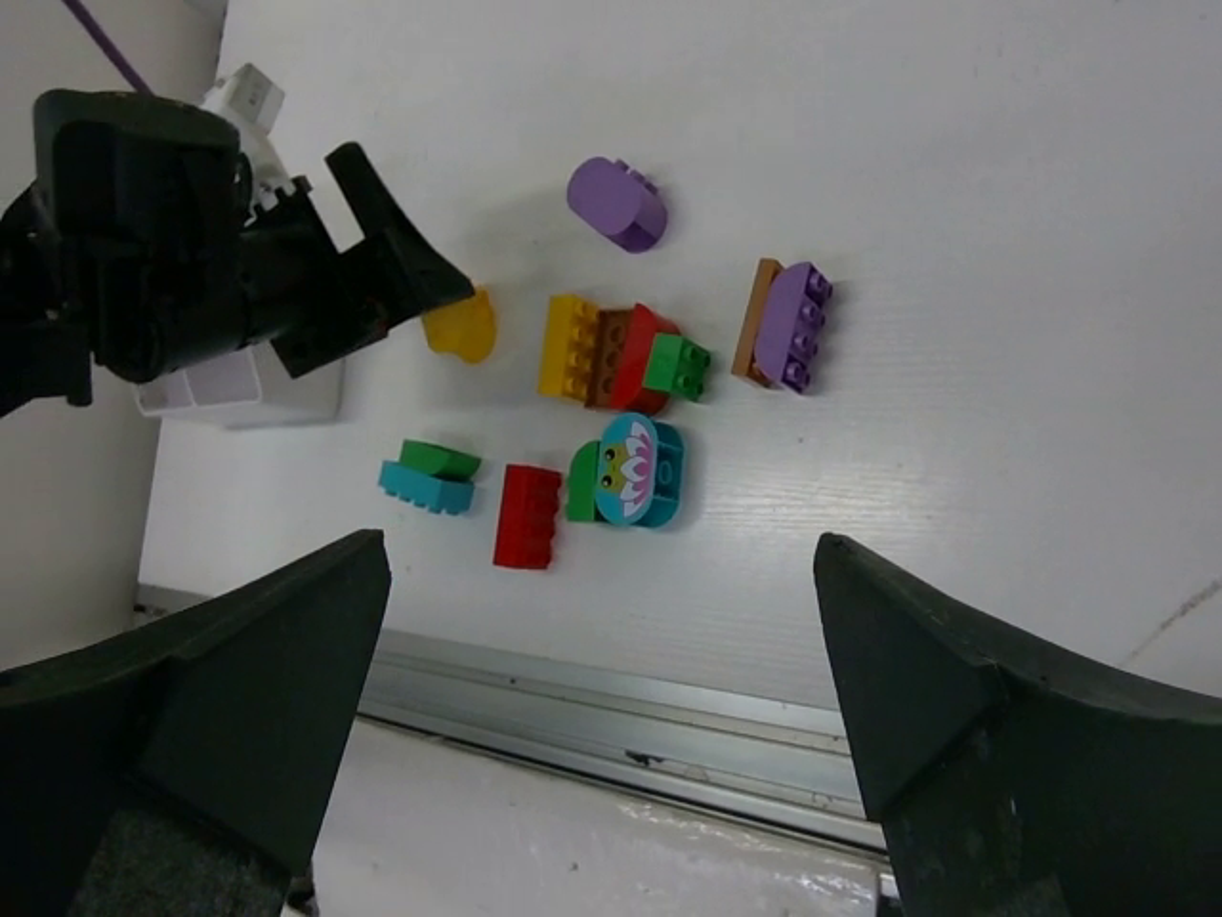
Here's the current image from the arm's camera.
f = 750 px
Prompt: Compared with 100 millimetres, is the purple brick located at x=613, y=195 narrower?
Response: yes

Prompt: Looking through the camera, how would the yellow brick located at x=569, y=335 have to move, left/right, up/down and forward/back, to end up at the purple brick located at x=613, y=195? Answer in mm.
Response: 27 right, 84 up, 4 back

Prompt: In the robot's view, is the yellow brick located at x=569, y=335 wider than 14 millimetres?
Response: yes

